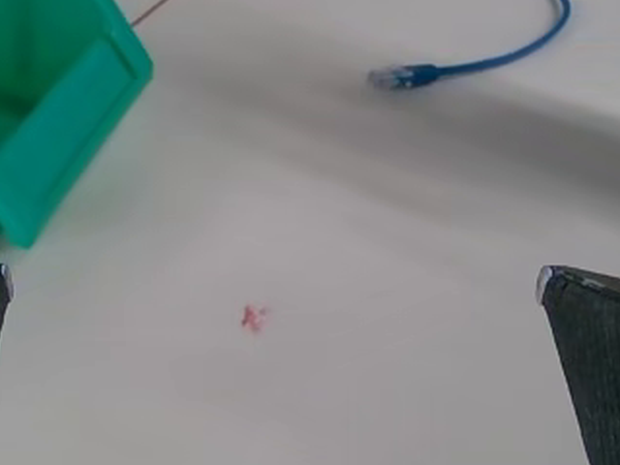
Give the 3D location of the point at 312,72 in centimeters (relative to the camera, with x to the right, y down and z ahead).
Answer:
(0.1, -8.6, 41.5)

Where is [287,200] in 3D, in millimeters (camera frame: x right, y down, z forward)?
(-10, -14, 333)

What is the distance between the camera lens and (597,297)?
0.310 feet

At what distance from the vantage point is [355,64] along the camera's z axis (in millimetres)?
430

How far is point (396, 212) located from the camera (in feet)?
1.123

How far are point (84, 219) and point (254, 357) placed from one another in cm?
9.1

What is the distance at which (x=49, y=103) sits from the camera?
261mm

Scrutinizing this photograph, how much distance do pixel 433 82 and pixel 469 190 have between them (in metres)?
0.090

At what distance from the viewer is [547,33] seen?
48.6 centimetres

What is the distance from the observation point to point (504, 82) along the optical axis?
0.447 m

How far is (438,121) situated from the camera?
1.329 ft

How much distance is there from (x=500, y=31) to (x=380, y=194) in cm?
19.7

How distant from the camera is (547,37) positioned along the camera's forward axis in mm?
484

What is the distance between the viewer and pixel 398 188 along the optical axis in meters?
0.355

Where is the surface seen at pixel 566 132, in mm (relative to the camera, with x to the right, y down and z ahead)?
(134, -53, 425)

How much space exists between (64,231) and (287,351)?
0.324 ft
